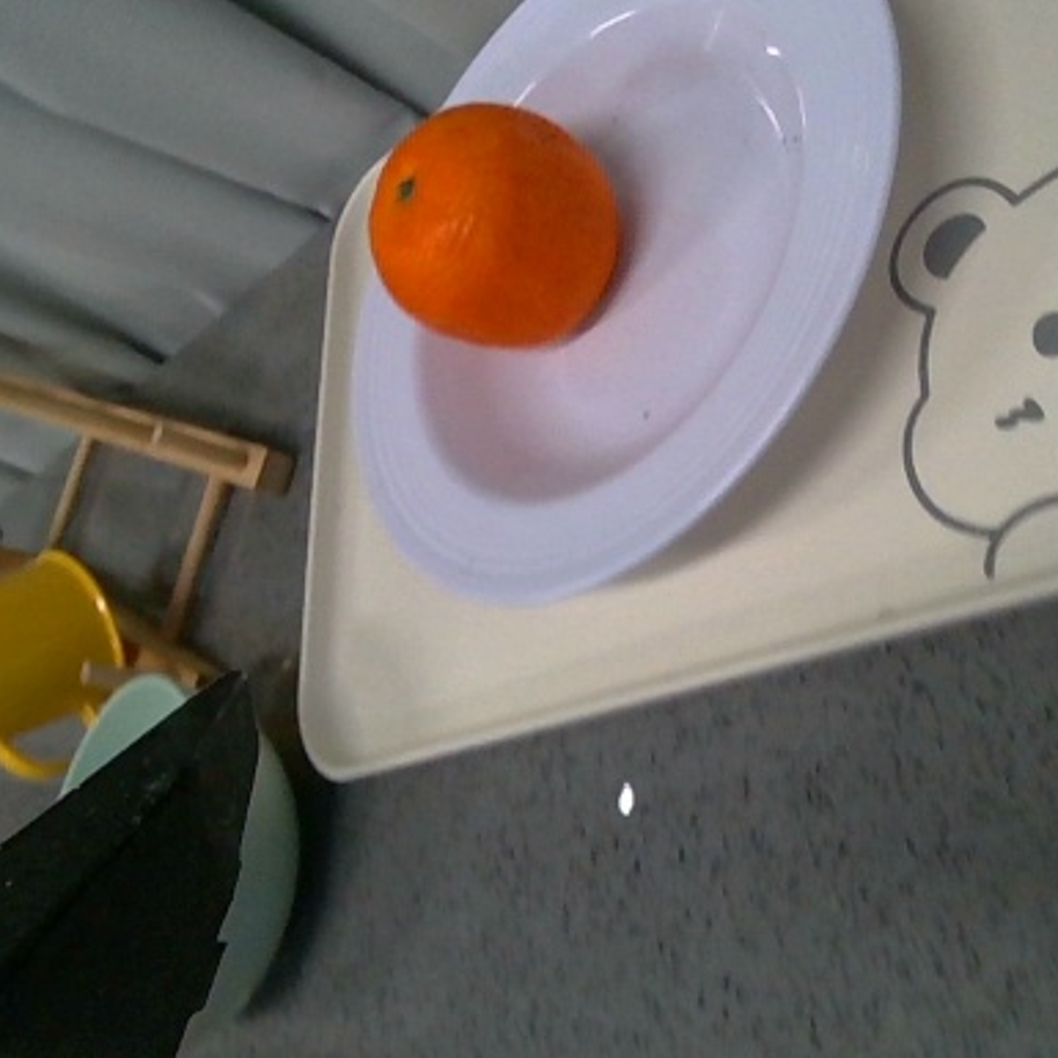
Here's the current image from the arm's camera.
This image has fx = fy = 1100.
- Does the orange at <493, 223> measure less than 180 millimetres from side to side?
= yes
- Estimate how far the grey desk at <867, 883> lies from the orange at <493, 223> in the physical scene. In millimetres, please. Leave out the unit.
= 199
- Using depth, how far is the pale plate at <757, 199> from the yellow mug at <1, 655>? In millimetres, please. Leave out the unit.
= 374
